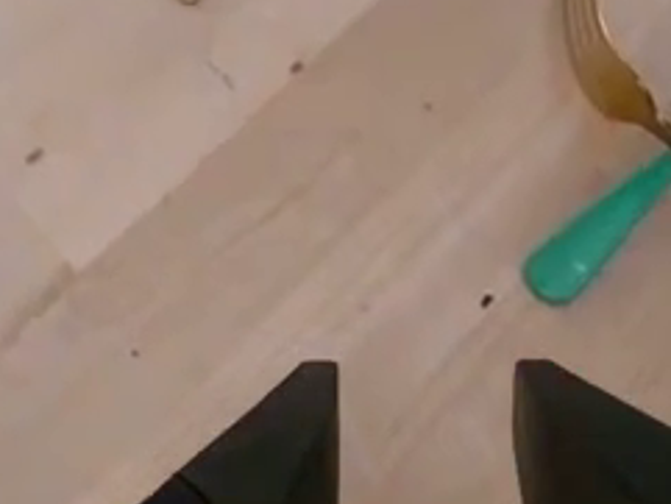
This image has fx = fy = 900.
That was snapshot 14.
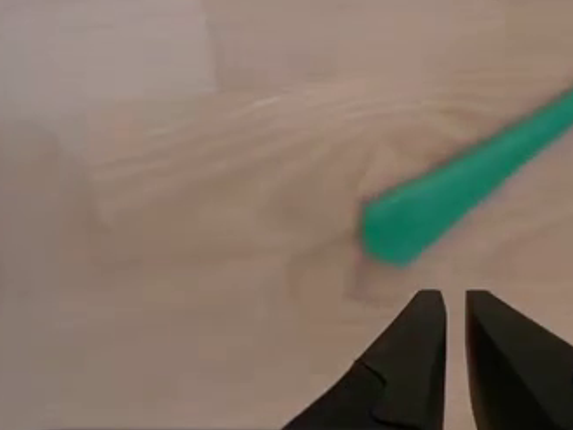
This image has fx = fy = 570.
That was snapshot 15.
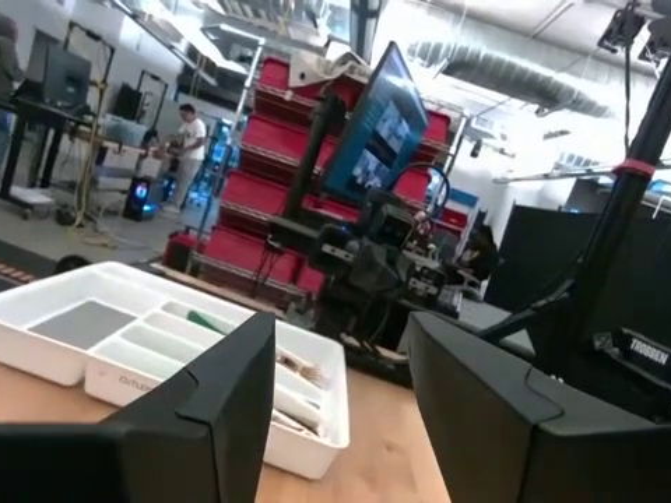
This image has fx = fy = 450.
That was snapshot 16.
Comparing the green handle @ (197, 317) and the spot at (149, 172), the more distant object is the spot at (149, 172).
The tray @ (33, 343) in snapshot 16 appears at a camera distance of 397 mm.
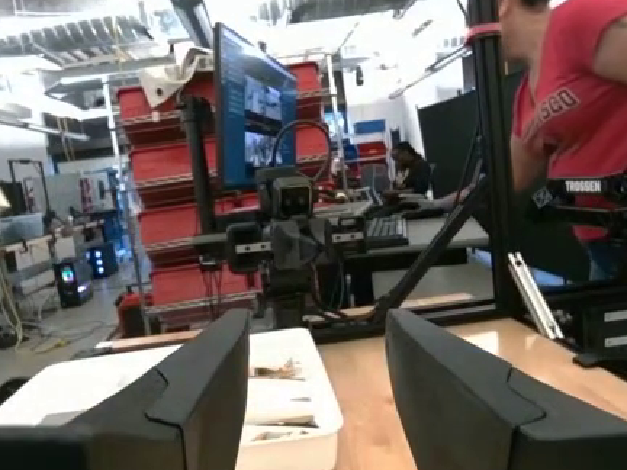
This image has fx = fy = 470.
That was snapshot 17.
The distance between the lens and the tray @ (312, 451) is 409 mm.
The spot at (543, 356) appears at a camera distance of 626 mm.
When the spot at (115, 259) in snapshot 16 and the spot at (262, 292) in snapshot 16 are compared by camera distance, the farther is the spot at (115, 259) in snapshot 16.
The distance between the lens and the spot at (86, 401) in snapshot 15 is 175 mm.
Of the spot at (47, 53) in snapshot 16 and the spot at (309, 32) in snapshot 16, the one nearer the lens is the spot at (47, 53) in snapshot 16.
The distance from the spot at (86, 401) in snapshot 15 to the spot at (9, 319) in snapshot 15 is 31 mm.
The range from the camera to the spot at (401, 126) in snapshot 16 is 1556 mm.
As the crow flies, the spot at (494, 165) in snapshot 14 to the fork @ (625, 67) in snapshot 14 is 52 mm.
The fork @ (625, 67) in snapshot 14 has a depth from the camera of 279 mm.
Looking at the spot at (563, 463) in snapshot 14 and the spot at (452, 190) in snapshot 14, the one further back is the spot at (452, 190) in snapshot 14.
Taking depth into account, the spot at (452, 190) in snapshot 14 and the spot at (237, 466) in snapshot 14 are 206 mm apart.
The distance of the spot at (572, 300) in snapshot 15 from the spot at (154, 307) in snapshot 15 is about 141 mm.
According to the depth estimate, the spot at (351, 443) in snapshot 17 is 471 mm from the camera.
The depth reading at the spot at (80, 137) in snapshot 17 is 5319 mm.
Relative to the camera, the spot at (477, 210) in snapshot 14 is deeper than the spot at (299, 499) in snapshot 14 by 193 mm.
